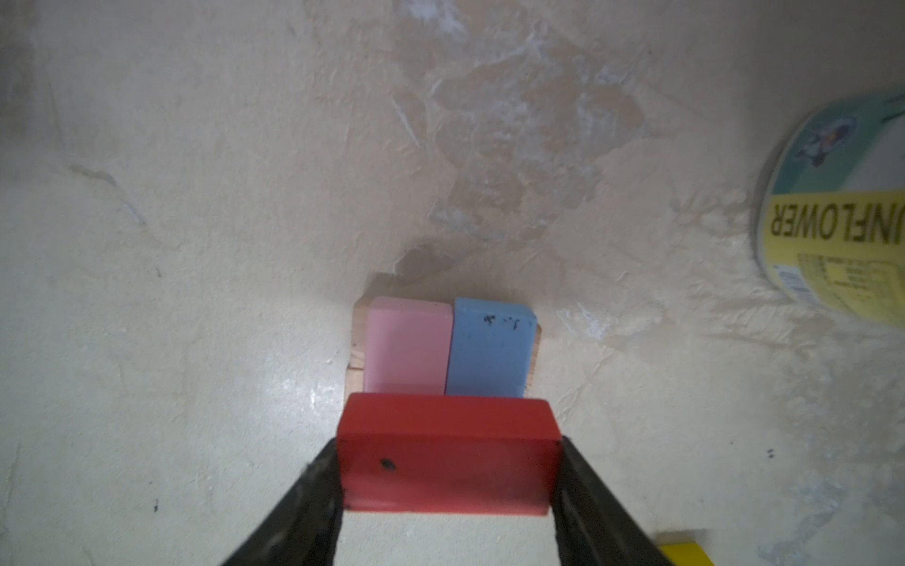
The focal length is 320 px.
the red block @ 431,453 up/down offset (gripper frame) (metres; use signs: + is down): -0.010
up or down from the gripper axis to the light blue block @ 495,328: up
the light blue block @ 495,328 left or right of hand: right
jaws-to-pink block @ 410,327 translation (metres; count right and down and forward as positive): (-0.012, -0.024, 0.030)
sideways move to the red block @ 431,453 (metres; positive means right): -0.003
